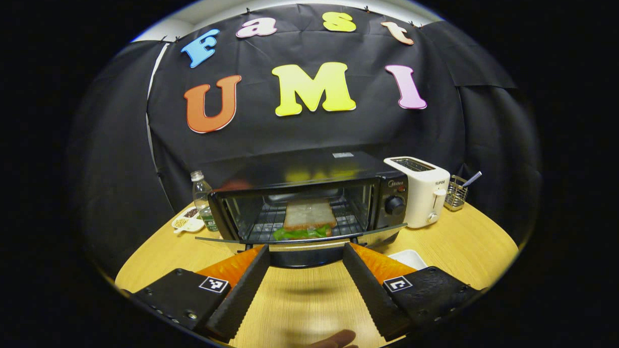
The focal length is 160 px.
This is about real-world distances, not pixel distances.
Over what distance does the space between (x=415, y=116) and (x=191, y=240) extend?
103.7 cm

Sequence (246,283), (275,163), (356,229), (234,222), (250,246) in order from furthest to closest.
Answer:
(275,163)
(356,229)
(234,222)
(250,246)
(246,283)

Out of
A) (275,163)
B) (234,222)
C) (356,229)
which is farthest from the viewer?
(275,163)

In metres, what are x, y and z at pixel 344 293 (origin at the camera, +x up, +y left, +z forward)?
(-0.232, -0.061, 0.198)

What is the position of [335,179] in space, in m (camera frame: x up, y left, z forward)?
(-0.009, -0.039, 0.238)

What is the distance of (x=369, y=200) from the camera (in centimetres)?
26.0

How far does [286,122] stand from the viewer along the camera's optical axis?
0.627 metres

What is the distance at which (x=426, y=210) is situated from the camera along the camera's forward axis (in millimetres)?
298

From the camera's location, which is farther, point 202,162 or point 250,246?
point 202,162

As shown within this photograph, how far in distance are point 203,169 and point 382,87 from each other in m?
0.929

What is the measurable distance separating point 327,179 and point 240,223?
19.3cm

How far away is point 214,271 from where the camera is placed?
3.08 inches

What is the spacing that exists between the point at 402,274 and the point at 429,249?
0.985 feet

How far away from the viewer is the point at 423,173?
0.308m

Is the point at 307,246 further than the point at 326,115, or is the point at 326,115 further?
the point at 326,115

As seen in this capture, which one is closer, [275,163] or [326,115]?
[275,163]

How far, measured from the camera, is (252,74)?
567mm

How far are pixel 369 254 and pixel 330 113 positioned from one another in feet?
2.063

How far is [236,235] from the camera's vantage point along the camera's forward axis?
0.258 meters

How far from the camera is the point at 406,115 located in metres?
0.599

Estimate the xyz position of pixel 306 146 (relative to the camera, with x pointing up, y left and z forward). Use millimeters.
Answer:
(129, 11, 652)

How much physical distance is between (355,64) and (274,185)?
73.1cm

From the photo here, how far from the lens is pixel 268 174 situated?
0.299 metres
